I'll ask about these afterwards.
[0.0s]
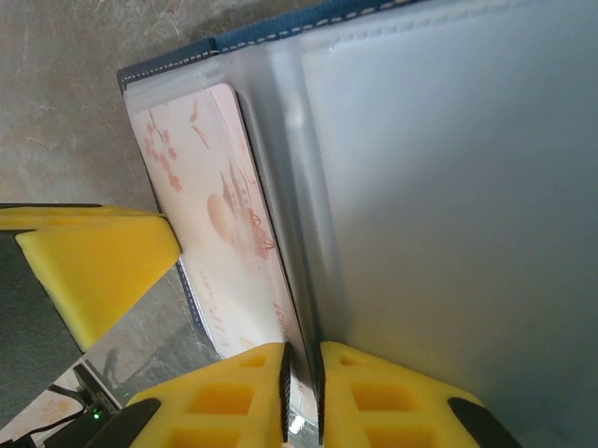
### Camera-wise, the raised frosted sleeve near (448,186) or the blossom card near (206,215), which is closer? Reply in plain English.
The raised frosted sleeve is nearer the lens.

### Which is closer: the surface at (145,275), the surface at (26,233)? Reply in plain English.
The surface at (26,233) is nearer.

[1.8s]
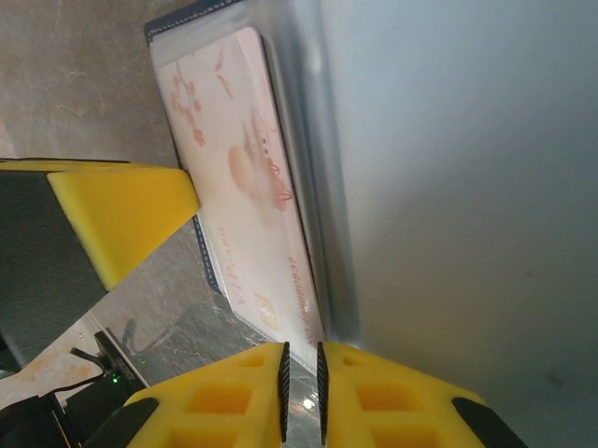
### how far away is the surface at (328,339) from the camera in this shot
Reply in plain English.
That's 10.8 cm.

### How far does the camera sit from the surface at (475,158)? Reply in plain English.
The surface at (475,158) sits about 6.4 cm away.

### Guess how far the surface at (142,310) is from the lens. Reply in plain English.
Somewhere near 28.4 cm.

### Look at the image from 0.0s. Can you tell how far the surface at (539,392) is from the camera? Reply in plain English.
6.4 cm.

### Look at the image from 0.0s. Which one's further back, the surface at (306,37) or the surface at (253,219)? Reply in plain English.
I think the surface at (253,219).

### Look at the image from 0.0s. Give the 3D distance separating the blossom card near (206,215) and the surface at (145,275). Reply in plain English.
Roughly 3.0 cm in a straight line.

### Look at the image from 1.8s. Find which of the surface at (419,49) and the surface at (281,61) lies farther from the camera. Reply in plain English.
That's the surface at (281,61).

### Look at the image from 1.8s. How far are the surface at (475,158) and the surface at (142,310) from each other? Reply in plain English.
My estimate is 28.1 cm.

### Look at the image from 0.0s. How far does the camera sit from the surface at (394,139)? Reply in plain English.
Depth: 6.0 cm.

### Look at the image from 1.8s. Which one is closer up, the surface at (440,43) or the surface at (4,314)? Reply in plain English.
The nearer one is the surface at (440,43).

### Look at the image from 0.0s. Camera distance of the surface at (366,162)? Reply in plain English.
Around 6.5 cm.

